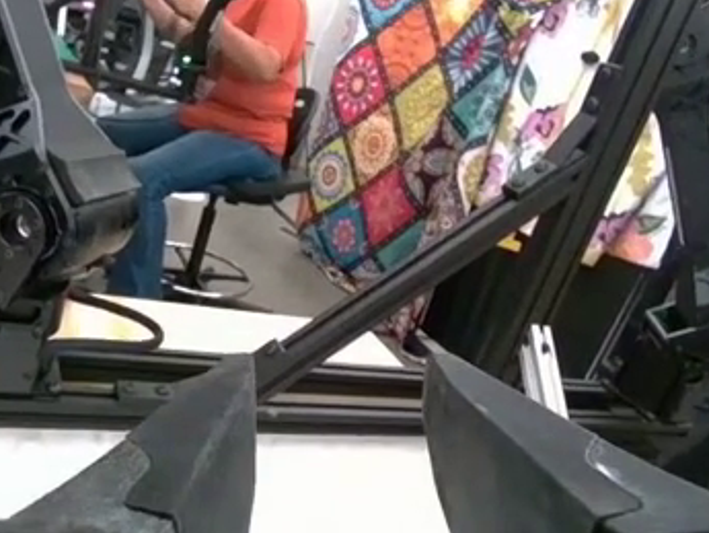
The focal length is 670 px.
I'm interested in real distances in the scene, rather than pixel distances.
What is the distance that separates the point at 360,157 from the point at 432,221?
1.830ft

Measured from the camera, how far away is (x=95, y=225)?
1.079 feet

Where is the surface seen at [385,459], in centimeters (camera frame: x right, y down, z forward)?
(2.0, 13.4, 46.5)

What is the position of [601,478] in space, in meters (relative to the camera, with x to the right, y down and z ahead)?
(0.024, 0.021, 0.068)

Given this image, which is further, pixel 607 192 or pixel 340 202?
pixel 340 202

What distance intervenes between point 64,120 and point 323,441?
0.877 feet

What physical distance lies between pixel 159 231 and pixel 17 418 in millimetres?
1536

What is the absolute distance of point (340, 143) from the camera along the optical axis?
3.28 metres

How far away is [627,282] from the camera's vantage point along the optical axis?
7.445ft

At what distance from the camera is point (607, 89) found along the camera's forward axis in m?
0.46

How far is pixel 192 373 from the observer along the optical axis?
1.446ft

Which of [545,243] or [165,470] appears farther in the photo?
[545,243]

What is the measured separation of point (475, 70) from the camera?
2.71 meters

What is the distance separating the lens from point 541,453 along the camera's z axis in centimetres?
7.3

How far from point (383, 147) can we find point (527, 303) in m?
2.60

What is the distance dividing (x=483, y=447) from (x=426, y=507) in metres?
0.37

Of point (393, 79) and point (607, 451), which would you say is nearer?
point (607, 451)

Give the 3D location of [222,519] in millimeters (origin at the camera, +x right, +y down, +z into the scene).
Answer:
(-15, 29, 74)

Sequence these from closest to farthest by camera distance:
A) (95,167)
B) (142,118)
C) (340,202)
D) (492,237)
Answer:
(95,167)
(492,237)
(142,118)
(340,202)

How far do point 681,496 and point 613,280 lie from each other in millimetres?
2382

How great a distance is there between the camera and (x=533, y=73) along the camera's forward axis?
2.52 metres

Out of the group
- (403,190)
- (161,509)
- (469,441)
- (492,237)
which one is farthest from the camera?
(403,190)

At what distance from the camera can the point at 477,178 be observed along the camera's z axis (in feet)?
8.71
